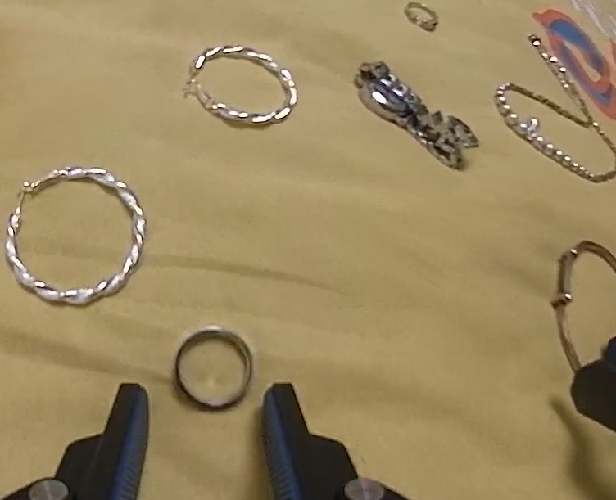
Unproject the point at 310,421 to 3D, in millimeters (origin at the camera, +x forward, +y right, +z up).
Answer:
(123, 2, -43)

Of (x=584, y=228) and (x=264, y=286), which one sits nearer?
(x=264, y=286)

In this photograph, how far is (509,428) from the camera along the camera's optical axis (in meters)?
0.142

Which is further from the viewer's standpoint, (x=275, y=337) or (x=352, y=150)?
(x=352, y=150)

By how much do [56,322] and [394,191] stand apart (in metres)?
0.115

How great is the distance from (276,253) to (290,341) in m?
0.026

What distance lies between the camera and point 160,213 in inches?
5.38

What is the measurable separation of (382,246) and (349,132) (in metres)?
0.047

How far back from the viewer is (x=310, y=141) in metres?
0.169

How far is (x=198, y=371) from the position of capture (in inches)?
4.69

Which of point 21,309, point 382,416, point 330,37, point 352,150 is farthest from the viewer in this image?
point 330,37

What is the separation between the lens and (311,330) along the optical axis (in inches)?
5.33

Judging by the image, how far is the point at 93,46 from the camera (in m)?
0.159

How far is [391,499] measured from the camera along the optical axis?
0.077 metres

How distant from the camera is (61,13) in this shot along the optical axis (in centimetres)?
16.3

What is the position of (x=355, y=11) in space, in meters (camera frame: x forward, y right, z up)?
(0.224, 0.027, 0.114)

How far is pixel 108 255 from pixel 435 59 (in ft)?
0.589

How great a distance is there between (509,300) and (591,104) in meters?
0.200

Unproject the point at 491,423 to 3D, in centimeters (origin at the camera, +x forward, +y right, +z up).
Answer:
(14.1, 5.8, -5.1)

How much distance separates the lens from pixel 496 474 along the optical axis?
13.3 cm

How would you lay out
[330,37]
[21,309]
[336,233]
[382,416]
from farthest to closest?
1. [330,37]
2. [336,233]
3. [382,416]
4. [21,309]

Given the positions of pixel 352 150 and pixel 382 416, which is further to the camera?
pixel 352 150

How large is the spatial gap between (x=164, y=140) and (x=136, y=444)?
0.093 metres
